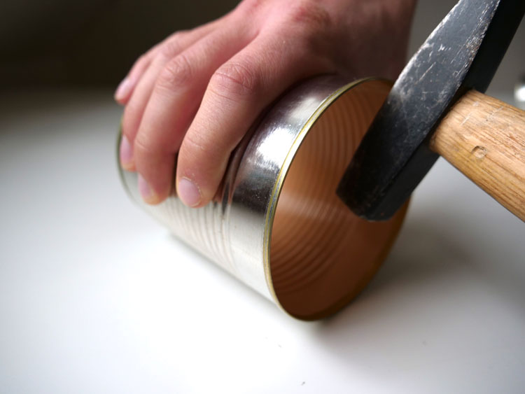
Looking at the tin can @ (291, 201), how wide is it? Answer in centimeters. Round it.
9 cm
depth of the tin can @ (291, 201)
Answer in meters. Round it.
0.32 m
